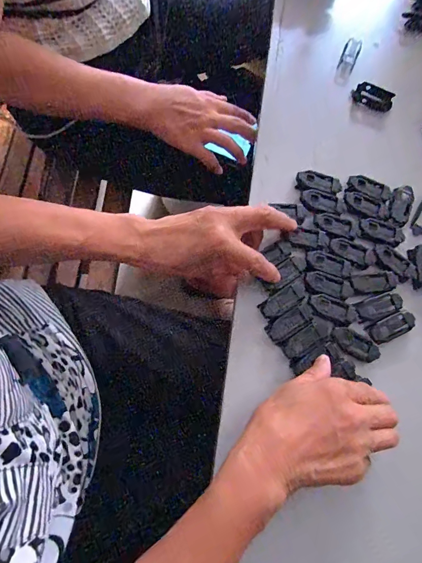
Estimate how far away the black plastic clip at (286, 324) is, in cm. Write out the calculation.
Endpoints: (269, 337), (311, 309)
Physical span ≈ 5.1 cm
Span in the image = sqrt((311 - 269)^2 + (337 - 309)^2) = 50 px
Focal length ≈ 360 px
Depth = focal length * physical span / span in the image = 360 * 5.1 / 50 = 36.7 cm
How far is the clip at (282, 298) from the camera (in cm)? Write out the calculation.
Endpoints: (262, 314), (305, 286)
Physical span ≈ 5.1 cm
Span in the image = sqrt((305 - 262)^2 + (314 - 286)^2) = 51 px
Depth = focal length * physical span / span in the image = 360 * 5.1 / 51 = 36.0 cm
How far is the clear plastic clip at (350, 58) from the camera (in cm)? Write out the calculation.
Endpoints: (356, 39), (337, 83)
Physical span ≈ 6.1 cm
Span in the image = sqrt((356 - 337)^2 + (83 - 39)^2) = 48 px
Depth = focal length * physical span / span in the image = 360 * 6.1 / 48 = 45.8 cm
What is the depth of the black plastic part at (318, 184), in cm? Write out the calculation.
Endpoints: (295, 179), (341, 185)
Physical span ≈ 5.1 cm
Span in the image = sqrt((341 - 295)^2 + (185 - 179)^2) = 46 px
Depth = focal length * physical span / span in the image = 360 * 5.1 / 46 = 39.9 cm
